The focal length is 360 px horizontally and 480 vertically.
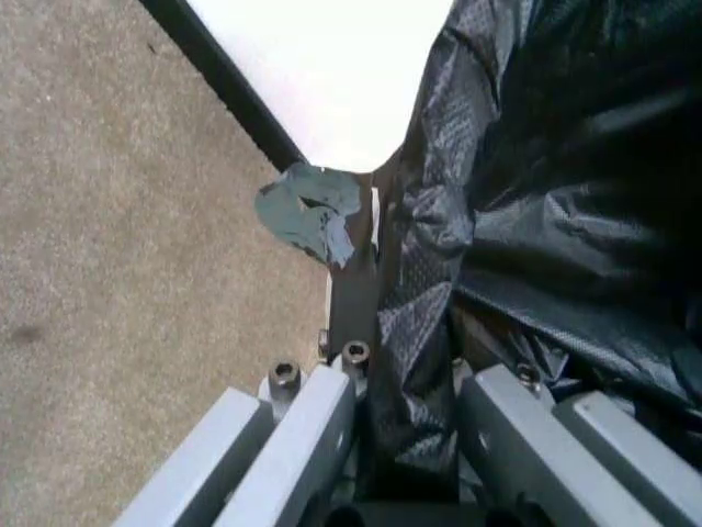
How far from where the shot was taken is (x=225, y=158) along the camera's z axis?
48.8 cm

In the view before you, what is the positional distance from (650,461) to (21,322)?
422 millimetres

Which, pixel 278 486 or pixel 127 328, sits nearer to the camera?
pixel 278 486

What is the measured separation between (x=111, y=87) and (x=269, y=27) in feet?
0.591

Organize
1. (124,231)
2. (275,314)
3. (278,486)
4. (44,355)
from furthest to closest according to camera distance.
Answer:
(275,314)
(124,231)
(44,355)
(278,486)

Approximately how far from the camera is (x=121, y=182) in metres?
0.382

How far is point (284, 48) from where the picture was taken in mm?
418

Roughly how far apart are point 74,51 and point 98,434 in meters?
0.292

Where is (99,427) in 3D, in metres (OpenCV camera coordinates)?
(-0.244, 0.119, 0.344)

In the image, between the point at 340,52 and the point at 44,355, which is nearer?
the point at 44,355

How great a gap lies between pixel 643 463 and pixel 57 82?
0.473 meters

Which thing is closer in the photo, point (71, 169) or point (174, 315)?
point (71, 169)

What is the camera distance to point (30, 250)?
0.318m

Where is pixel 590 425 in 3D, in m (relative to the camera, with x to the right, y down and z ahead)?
(0.052, 0.025, 0.074)

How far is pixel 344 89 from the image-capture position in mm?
436

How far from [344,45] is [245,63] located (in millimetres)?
133

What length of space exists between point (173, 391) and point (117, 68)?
0.916ft

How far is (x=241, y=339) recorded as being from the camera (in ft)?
1.576

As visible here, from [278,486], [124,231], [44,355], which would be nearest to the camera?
[278,486]

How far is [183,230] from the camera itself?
433 millimetres

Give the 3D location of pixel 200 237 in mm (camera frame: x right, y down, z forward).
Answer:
(-187, -27, 448)

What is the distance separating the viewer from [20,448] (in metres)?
0.300

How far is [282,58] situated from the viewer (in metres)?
0.427
